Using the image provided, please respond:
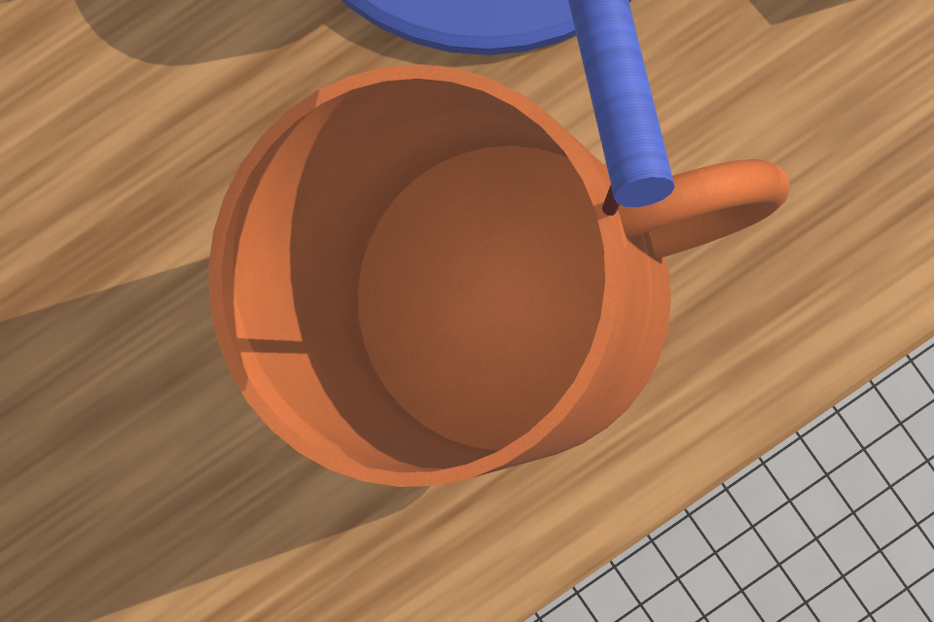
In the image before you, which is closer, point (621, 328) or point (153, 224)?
point (621, 328)

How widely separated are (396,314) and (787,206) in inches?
5.24

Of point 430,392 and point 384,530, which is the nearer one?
point 430,392

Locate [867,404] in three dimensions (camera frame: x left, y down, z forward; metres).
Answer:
(-0.336, 0.079, 1.460)

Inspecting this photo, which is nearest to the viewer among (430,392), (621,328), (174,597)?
(621,328)

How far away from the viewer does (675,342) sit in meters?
0.529

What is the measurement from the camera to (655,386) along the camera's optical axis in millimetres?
528

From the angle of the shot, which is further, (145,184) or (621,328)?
(145,184)

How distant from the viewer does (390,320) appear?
1.576ft

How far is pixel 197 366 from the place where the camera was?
53.1 cm

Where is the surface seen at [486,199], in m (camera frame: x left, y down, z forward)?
(-0.005, -0.030, 0.476)

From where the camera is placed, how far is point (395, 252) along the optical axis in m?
0.481

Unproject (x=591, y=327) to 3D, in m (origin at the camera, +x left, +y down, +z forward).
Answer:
(-0.033, 0.004, 0.469)

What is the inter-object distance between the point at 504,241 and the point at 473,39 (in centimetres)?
8.2

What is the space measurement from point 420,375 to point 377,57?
0.379ft

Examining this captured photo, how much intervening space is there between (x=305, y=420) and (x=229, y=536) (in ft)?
0.492

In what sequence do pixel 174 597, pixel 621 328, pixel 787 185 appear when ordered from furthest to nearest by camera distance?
pixel 174 597
pixel 787 185
pixel 621 328

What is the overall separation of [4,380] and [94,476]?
1.61 inches

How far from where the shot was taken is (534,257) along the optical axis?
0.473m

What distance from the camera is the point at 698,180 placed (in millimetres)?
372

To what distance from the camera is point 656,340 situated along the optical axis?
1.467ft

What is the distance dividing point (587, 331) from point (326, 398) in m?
0.085

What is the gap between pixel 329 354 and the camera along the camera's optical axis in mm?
444
